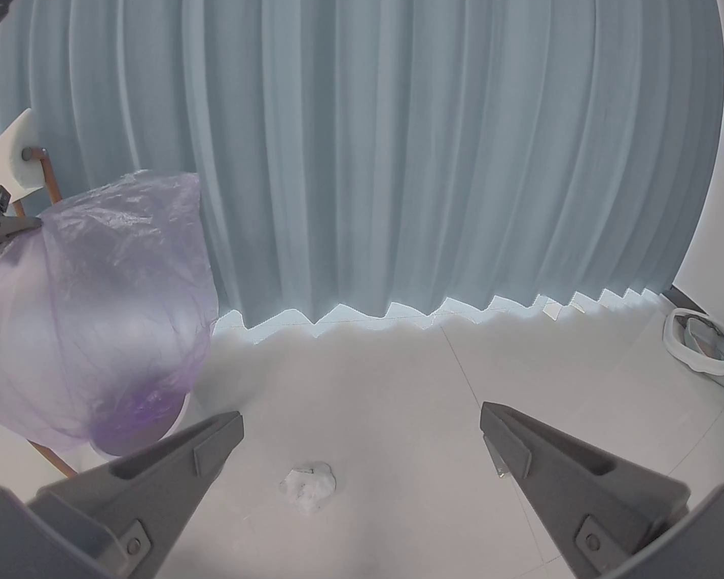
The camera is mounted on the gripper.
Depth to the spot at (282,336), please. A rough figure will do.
About 802 mm
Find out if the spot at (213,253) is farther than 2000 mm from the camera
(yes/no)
No
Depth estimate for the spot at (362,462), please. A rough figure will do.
About 494 mm
